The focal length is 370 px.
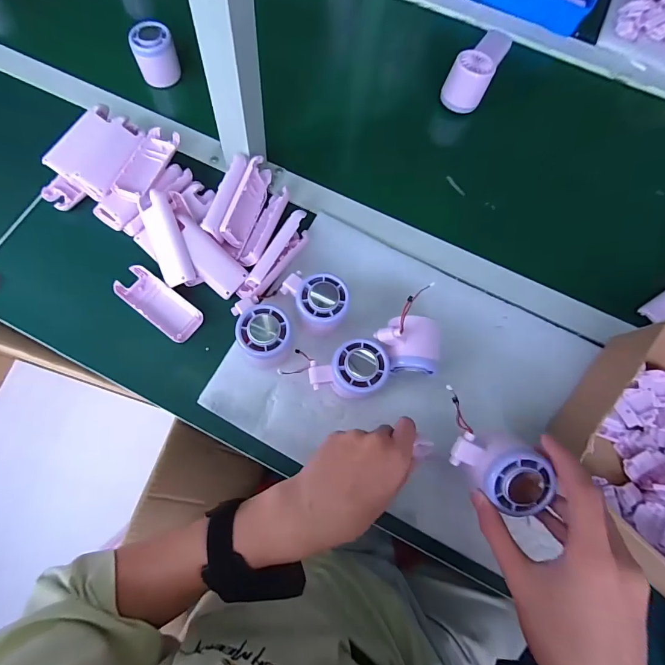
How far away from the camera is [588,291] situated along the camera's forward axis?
921 mm

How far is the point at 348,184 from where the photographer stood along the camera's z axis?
2.954ft

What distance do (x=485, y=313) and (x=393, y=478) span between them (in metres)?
0.24

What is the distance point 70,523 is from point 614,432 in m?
0.87

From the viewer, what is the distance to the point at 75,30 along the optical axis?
1076 mm

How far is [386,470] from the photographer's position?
0.984ft

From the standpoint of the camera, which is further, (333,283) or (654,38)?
(654,38)

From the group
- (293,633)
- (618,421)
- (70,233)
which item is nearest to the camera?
(293,633)

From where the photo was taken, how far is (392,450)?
1.012 feet

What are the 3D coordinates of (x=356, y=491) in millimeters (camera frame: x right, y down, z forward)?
(17, 123, 289)

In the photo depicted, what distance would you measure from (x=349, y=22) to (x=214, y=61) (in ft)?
1.91

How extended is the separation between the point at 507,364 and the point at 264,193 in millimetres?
354

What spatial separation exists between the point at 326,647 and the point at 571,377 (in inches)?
14.64

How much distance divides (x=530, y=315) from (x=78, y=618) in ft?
1.68

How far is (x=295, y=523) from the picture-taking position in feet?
0.90

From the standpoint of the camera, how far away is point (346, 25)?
785 mm

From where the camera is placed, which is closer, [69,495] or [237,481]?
[237,481]

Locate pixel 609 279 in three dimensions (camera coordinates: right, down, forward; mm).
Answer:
(592, -113, 858)

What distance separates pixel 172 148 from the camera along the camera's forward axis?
46.0 cm

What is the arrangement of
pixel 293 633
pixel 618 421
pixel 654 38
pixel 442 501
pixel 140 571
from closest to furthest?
pixel 140 571 < pixel 293 633 < pixel 442 501 < pixel 618 421 < pixel 654 38

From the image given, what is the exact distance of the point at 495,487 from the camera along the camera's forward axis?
310mm

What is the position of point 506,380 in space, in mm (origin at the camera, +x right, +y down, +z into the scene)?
(192, 54, 431)

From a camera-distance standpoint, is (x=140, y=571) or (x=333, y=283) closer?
(x=140, y=571)
